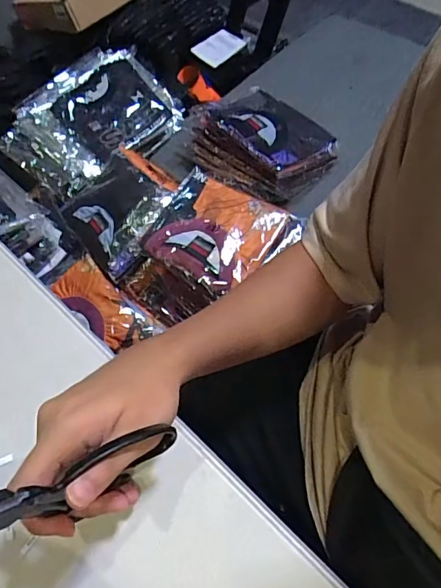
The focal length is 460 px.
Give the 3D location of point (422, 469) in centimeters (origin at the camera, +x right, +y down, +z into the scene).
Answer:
(16.8, 14.5, 39.3)

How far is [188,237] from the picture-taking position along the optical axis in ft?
2.49

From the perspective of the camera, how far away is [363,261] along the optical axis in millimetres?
452

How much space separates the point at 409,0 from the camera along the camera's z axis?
2012mm

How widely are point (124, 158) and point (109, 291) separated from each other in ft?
0.85

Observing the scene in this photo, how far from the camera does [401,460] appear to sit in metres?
0.41

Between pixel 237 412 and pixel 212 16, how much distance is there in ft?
3.85

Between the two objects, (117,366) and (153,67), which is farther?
(153,67)

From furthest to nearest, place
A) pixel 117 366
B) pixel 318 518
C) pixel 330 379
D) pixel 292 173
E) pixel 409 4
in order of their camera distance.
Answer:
pixel 409 4
pixel 292 173
pixel 330 379
pixel 318 518
pixel 117 366

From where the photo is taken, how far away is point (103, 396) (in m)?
0.32

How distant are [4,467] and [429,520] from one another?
1.104 ft

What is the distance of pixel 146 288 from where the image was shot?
2.730ft

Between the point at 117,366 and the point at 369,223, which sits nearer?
the point at 117,366

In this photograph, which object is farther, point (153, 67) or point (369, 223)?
point (153, 67)

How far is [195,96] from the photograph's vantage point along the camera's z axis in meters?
1.15

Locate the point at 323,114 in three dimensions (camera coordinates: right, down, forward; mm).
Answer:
(227, -395, 983)

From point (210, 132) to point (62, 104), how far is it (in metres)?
0.32

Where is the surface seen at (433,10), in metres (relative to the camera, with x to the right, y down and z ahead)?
(0.937, -1.248, 1.939)

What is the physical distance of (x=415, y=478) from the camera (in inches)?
15.52

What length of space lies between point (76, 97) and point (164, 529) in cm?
86.2

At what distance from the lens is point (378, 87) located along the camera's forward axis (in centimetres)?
106.1

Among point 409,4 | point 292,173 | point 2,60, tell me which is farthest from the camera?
point 409,4

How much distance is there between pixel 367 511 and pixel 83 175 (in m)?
0.78
